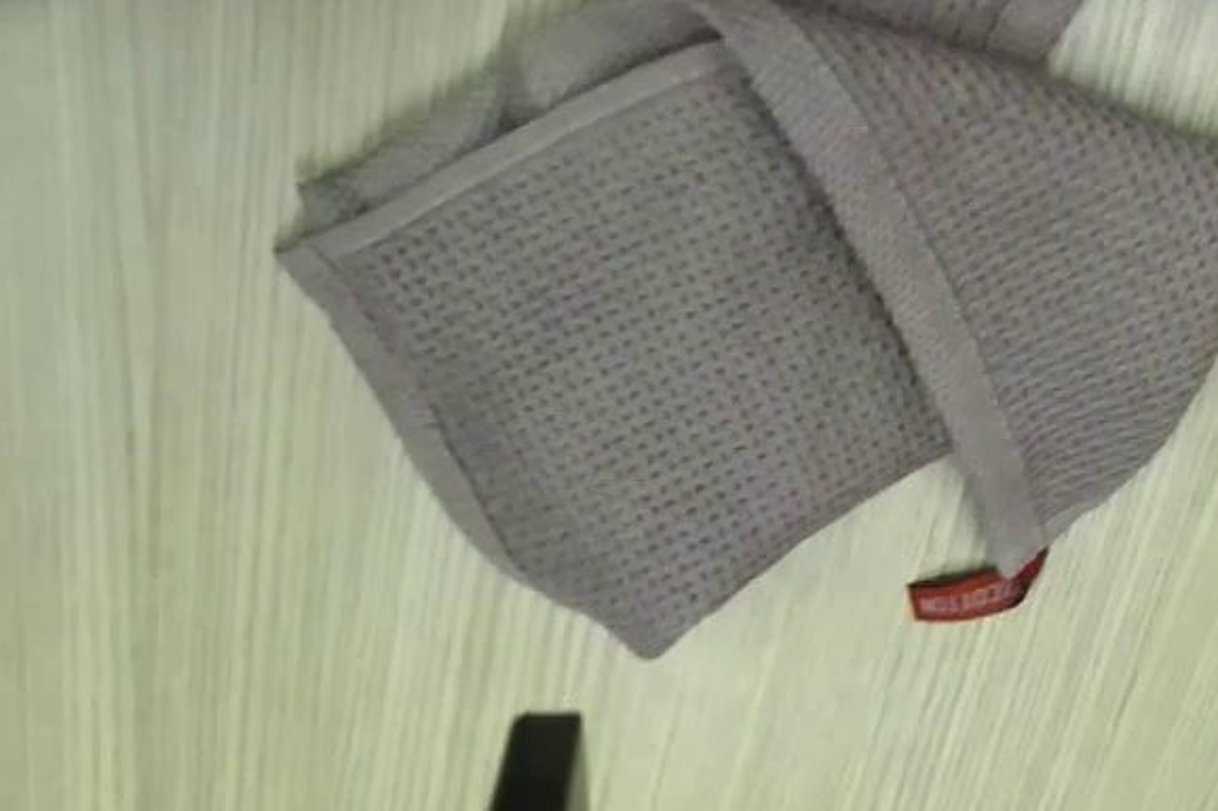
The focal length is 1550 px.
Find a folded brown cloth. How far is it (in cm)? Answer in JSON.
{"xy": [784, 250], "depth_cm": 37.1}
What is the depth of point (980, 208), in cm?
36.7
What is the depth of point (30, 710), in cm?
44.5
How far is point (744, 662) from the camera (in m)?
0.451
